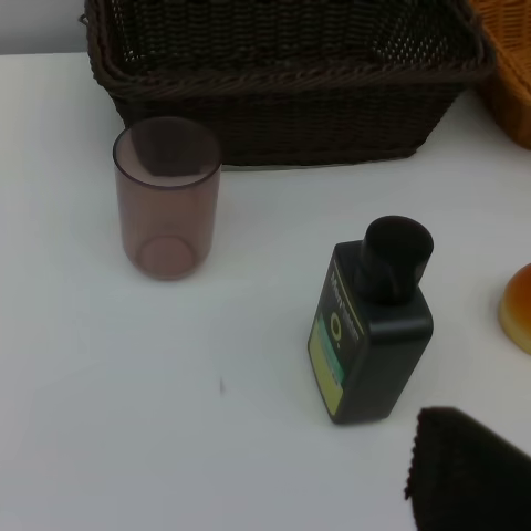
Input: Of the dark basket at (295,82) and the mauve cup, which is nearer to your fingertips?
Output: the mauve cup
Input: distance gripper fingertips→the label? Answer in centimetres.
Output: I'd put it at 26.2 centimeters.
